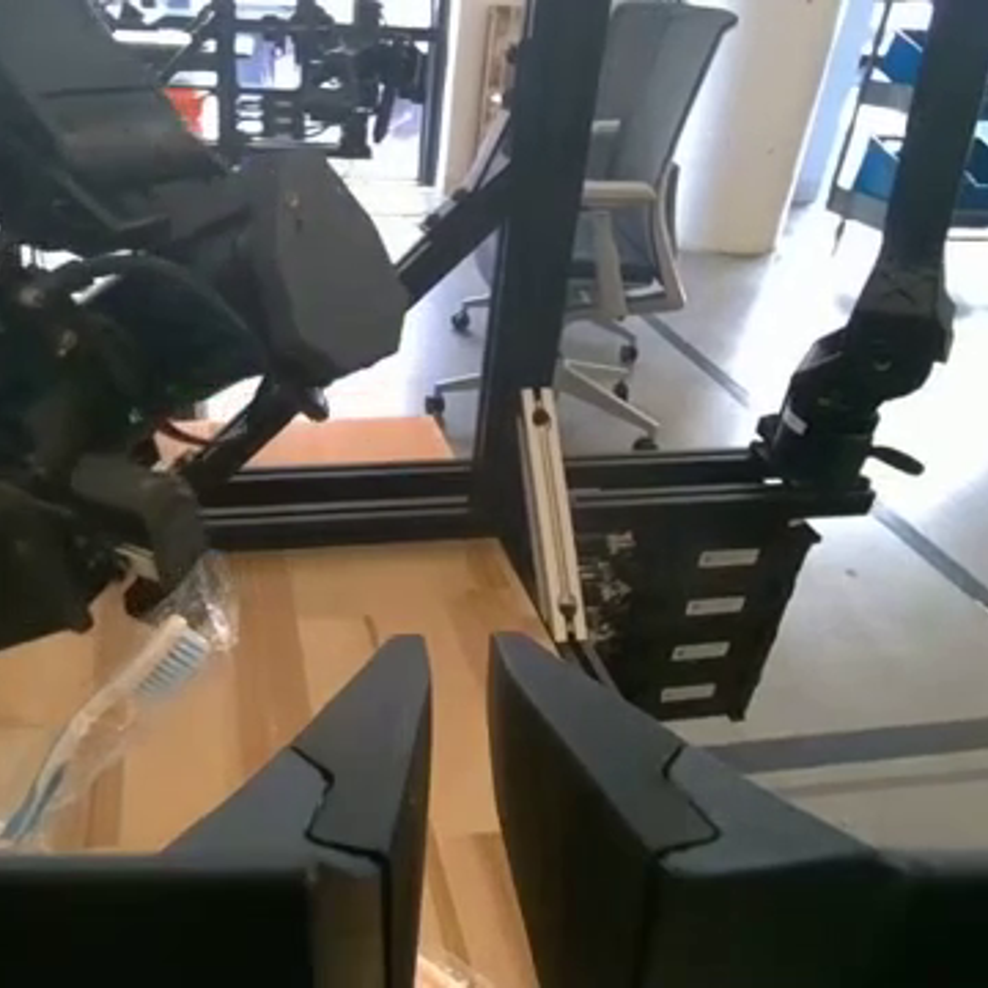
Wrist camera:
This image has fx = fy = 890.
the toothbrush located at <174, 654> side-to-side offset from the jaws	Left: 2.7 in.
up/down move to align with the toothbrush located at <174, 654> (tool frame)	Down: 2.8 in.
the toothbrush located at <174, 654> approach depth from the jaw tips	4.8 in.
